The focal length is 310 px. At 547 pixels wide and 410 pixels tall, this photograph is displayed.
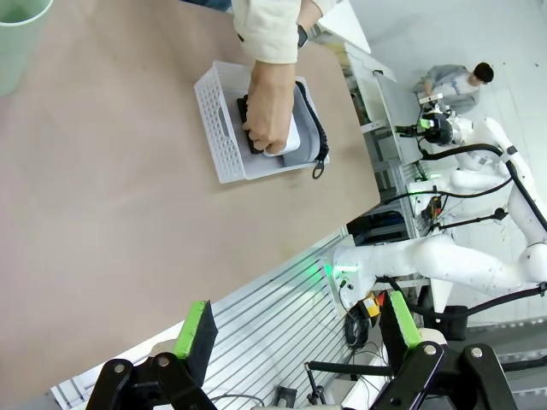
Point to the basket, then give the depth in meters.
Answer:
(217, 137), 0.518 meters

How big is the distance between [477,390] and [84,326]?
40.9 cm

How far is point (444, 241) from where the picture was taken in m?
0.791

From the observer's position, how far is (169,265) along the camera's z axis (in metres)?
0.442

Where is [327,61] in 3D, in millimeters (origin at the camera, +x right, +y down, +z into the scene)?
(190, -520, 995)

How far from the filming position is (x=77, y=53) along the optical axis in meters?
0.363

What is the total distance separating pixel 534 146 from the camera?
239.6cm

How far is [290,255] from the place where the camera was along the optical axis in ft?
2.150

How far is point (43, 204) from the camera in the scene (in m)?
0.314

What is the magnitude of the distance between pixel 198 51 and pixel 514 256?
3.639 m

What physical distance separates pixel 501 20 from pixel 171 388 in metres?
3.820

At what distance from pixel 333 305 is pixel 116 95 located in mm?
894

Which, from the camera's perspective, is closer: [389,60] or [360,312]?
[360,312]

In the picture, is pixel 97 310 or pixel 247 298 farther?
pixel 247 298

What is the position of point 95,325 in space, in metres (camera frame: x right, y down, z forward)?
(-0.232, 0.149, 0.337)

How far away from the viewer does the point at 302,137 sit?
0.637 m

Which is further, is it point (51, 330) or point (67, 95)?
point (67, 95)

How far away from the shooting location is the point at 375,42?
10.250 ft
